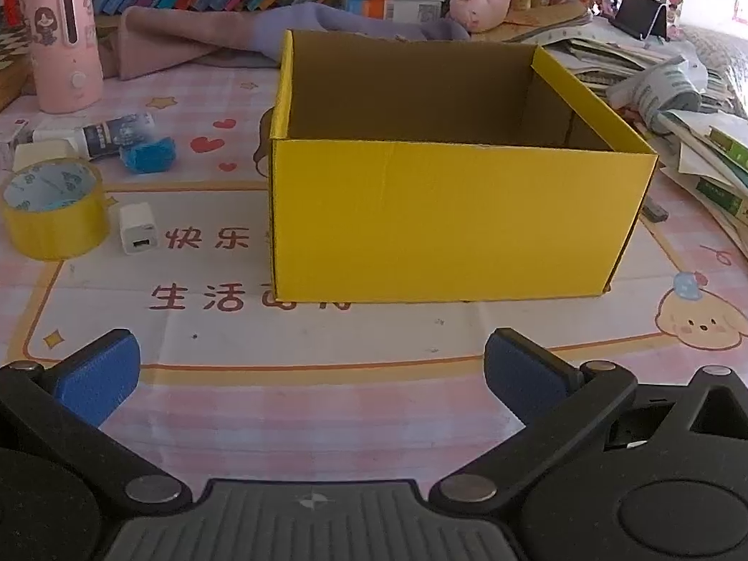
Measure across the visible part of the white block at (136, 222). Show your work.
Actual size ≈ 3.6 cm
Endpoints: (133, 204), (141, 251)
Size in pixels = √((141 − 133)² + (251 − 204)²) = 48 px
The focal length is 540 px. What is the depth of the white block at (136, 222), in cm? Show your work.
Distance from the camera = focal length × actual size / size in pixels = 540 × 3.6 / 48 = 40.5 cm
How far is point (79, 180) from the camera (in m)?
0.41
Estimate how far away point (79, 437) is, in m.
0.06
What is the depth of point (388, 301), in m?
0.34
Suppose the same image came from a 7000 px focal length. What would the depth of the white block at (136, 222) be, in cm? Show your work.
Distance from the camera = focal length × actual size / size in pixels = 7000 × 3.6 / 48 = 525.0 cm
